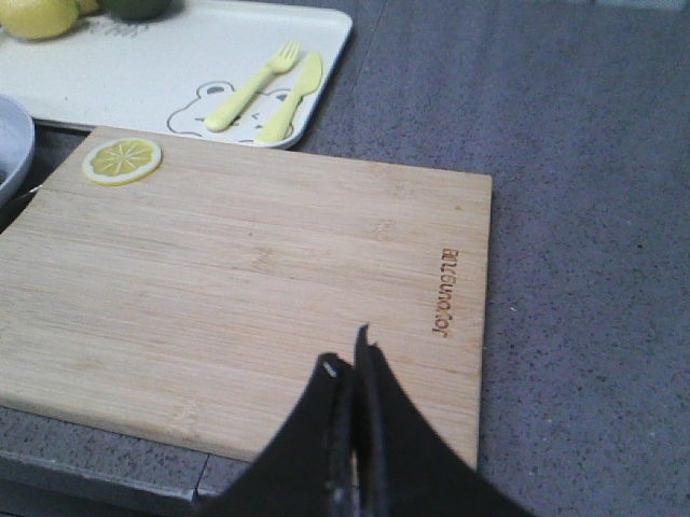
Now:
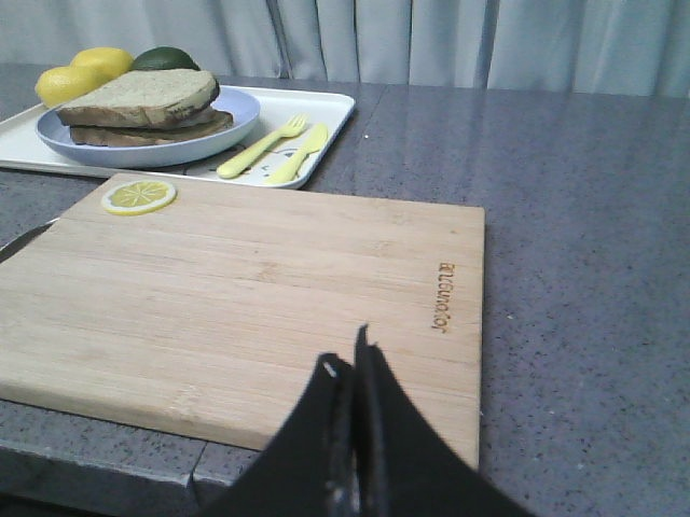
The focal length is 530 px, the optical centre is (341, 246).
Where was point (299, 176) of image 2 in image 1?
[293, 129]
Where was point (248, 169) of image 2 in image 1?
[238, 118]
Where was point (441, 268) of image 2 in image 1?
[444, 256]
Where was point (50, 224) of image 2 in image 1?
[31, 196]
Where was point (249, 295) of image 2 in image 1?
[245, 290]
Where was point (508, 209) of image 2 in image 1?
[517, 169]
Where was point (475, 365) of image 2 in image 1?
[476, 376]
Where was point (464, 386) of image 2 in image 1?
[463, 401]
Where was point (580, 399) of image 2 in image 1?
[578, 406]
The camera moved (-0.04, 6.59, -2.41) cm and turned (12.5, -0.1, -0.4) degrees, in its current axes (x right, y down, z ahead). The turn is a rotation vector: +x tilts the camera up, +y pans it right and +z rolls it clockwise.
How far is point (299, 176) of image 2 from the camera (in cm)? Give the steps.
Match in image 1: (293, 129)
Lens distortion: small
With the camera's turn undone = (293, 129) rotated by (-12.5, 0.1, 0.4) degrees = (295, 246)
Shift in y = 246 − 176 = 70 px
Pixels from centre = 246 − 246 = 0 px
Depth = (focal length × move down − pixels from centre × move ahead) / shift = (530 × 6.59 − 0 × (-2.41)) / 70 = (3492.7 − 0) / 70 = 3492.7 / 70 = 49.9 cm
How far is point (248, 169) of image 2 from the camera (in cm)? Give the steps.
Match in image 1: (238, 118)
Lens distortion: small
With the camera's turn undone = (238, 118) rotated by (-12.5, 0.1, 0.4) degrees = (242, 235)
Shift in y = 235 − 169 = 66 px
Pixels from centre = 235 − 246 = -11 px
Depth = (focal length × move down − pixels from centre × move ahead) / shift = (530 × 6.59 − (-11) × (-2.41)) / 66 = (3492.7 − 26.51) / 66 = 3466.19 / 66 = 52.5 cm
